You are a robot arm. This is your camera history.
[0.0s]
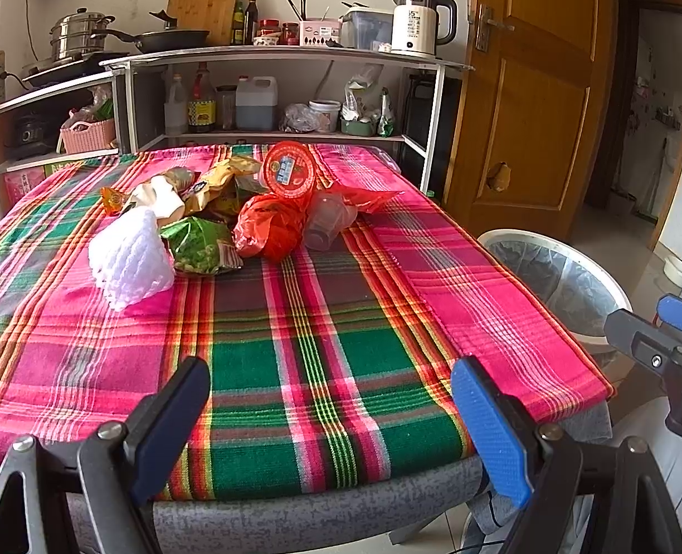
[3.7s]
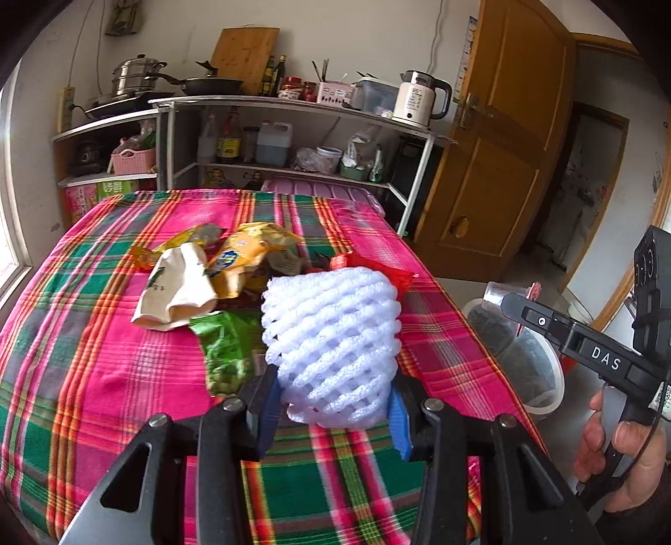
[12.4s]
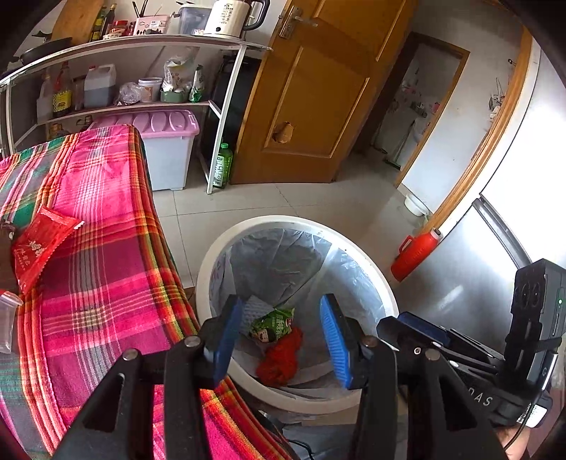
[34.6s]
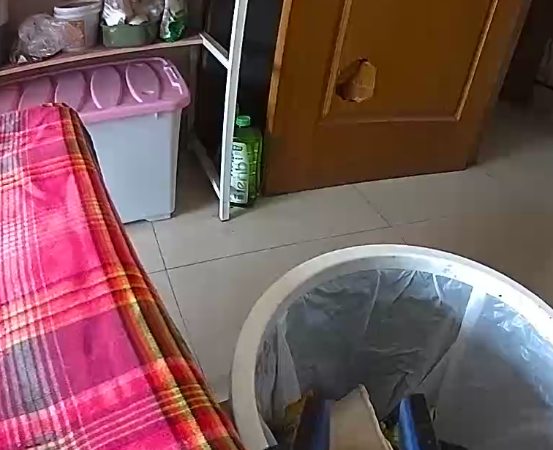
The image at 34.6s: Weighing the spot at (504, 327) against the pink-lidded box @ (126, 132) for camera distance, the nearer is the spot at (504, 327).
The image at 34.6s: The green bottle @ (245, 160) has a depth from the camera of 1085 mm.
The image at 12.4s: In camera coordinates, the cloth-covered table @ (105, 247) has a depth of 129 mm.
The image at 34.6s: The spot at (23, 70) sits 922 mm from the camera.
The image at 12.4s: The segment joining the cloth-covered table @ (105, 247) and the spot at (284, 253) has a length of 240 mm.
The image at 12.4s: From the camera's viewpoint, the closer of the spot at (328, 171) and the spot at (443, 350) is the spot at (443, 350).
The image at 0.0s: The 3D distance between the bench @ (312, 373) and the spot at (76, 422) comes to 134 mm.
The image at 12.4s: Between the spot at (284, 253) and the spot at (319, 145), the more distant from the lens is the spot at (319, 145).
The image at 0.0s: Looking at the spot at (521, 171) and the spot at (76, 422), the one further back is the spot at (521, 171).
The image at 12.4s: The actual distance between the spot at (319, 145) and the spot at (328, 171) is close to 253 mm.
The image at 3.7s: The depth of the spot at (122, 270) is 228 mm.
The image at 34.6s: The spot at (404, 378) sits 368 mm from the camera.
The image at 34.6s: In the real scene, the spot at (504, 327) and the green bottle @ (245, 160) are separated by 856 mm, point to point.
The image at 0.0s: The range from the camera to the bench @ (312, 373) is 181 mm.
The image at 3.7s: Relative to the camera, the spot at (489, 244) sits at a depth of 1267 mm.
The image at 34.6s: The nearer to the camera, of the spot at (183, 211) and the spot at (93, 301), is the spot at (93, 301).
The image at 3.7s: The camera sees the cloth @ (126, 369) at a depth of 147 mm.
